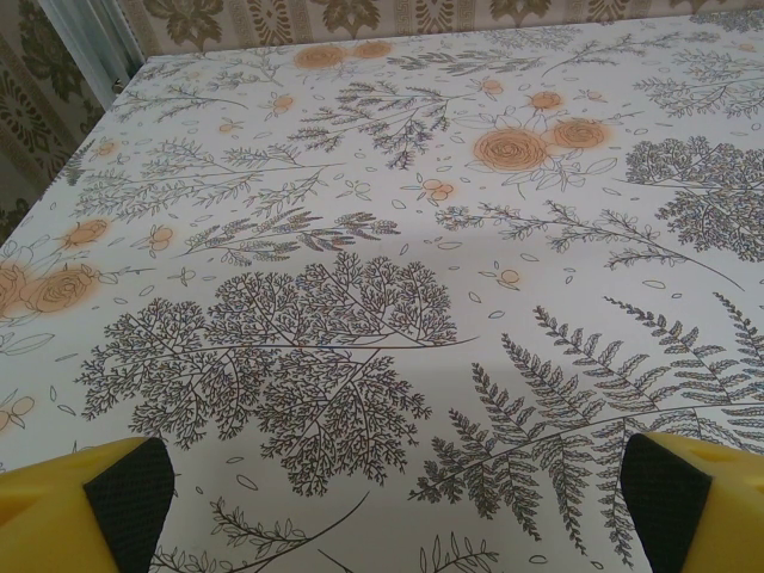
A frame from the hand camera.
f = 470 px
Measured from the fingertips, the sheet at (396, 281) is 12.1 centimetres away.
